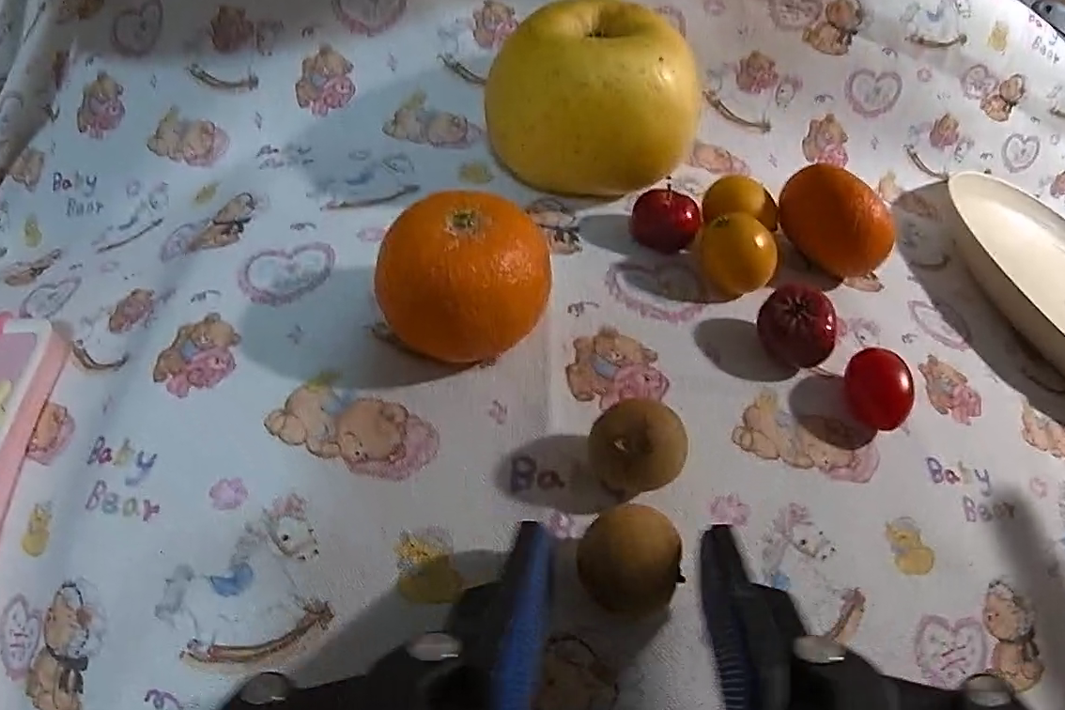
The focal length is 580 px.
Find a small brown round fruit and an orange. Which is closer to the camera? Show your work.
Small brown round fruit: pixel (628, 549), depth ≈ 11.3 cm
Orange: pixel (461, 265), depth ≈ 13.6 cm
Compare the depths: 11.3 < 13.6
Closer to the camera: small brown round fruit
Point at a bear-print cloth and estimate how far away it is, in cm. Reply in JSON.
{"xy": [185, 155], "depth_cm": 20.9}
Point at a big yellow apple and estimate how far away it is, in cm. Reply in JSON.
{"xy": [592, 87], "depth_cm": 17.5}
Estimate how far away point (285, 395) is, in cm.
14.2
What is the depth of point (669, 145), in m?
0.20
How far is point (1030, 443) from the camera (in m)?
0.19
